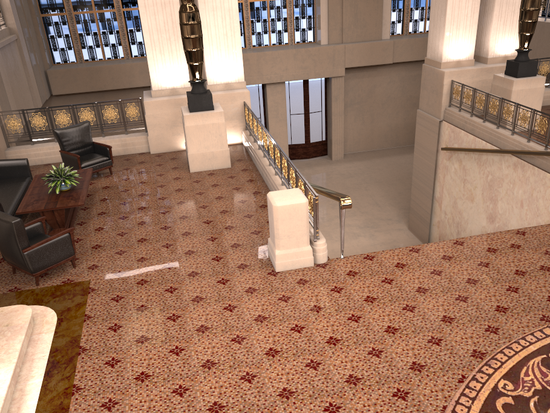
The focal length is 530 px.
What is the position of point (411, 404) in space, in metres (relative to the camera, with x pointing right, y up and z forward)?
(1.05, -1.52, 3.97)

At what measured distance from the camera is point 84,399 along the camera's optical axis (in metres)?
4.24

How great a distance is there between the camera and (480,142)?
32.7ft

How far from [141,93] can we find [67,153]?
845 centimetres

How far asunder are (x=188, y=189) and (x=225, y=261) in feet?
8.30

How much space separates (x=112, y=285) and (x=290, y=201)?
2181 millimetres

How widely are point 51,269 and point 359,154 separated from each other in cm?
1429

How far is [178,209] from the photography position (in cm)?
773

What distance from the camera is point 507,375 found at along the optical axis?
421 cm

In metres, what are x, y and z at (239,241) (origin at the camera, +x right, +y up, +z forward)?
(-0.45, -0.45, 6.69)

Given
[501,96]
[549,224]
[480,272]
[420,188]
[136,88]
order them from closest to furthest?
[480,272], [549,224], [501,96], [420,188], [136,88]

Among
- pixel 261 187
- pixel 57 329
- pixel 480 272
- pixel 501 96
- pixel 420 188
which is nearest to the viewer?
pixel 57 329

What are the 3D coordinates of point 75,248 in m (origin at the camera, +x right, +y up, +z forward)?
(-2.32, -0.49, 6.22)

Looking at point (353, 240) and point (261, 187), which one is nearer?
point (261, 187)

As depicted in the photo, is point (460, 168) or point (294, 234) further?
point (460, 168)

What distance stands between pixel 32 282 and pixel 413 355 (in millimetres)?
4270

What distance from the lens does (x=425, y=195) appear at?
1220 centimetres

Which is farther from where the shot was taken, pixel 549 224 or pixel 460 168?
pixel 460 168

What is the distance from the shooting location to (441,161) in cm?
1147

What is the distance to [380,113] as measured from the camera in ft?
61.8

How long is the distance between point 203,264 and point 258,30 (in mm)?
12683

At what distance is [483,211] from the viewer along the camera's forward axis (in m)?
10.1

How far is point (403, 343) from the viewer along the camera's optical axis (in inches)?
183
